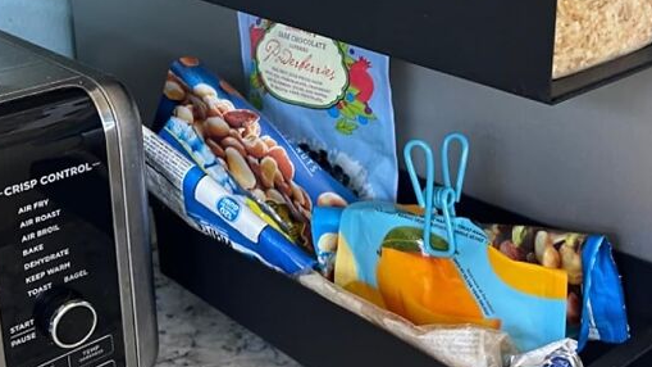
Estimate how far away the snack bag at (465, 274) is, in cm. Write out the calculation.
Endpoints: (337, 243), (567, 305)
Physical size ≈ 17.4 cm
Size in pixels = √((567 − 337)² + (305 − 243)²) = 238 px
Focal length ≈ 940 px
Depth = focal length × physical size / size in pixels = 940 × 17.4 / 238 = 68.7 cm
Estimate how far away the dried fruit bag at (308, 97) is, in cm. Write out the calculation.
Endpoints: (238, 14), (394, 201)
Physical size ≈ 21.4 cm
Size in pixels = √((394 − 238)² + (201 − 14)²) = 244 px
Depth = focal length × physical size / size in pixels = 940 × 21.4 / 244 = 82.4 cm
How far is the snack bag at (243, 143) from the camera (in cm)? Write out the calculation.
Endpoints: (171, 64), (343, 208)
Physical size ≈ 19.8 cm
Size in pixels = √((343 − 171)² + (208 − 64)²) = 224 px
Depth = focal length × physical size / size in pixels = 940 × 19.8 / 224 = 83.1 cm
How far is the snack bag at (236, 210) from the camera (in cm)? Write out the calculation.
Endpoints: (143, 139), (312, 272)
Physical size ≈ 17.8 cm
Size in pixels = √((312 − 143)² + (272 − 139)²) = 215 px
Depth = focal length × physical size / size in pixels = 940 × 17.8 / 215 = 77.8 cm
